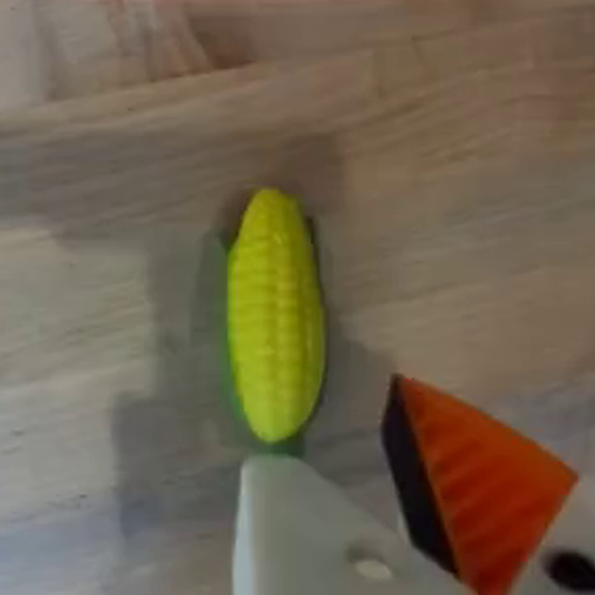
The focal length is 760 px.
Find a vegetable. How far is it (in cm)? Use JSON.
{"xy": [276, 310], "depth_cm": 24.9}
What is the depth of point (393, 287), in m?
0.284
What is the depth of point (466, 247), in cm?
28.6
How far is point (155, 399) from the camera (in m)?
0.278
